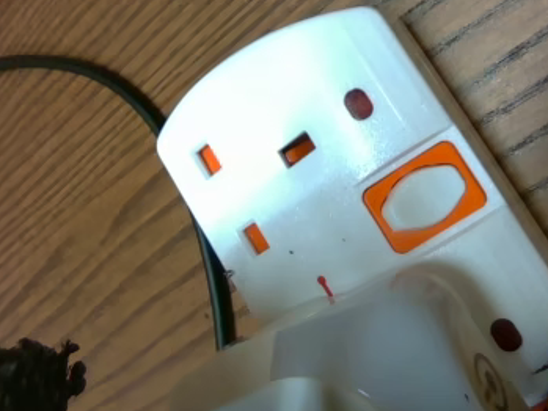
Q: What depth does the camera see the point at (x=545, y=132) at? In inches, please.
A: That's 4.2 in.
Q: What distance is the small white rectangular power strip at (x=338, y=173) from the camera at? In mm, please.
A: That's 107 mm.
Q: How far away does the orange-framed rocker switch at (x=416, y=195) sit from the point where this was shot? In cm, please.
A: Depth: 10.1 cm.
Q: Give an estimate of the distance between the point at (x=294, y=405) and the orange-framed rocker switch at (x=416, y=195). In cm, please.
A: Somewhere around 4.6 cm.
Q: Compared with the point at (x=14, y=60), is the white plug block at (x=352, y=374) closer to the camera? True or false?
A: true
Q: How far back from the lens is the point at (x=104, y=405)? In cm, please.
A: Somewhere near 20.8 cm.
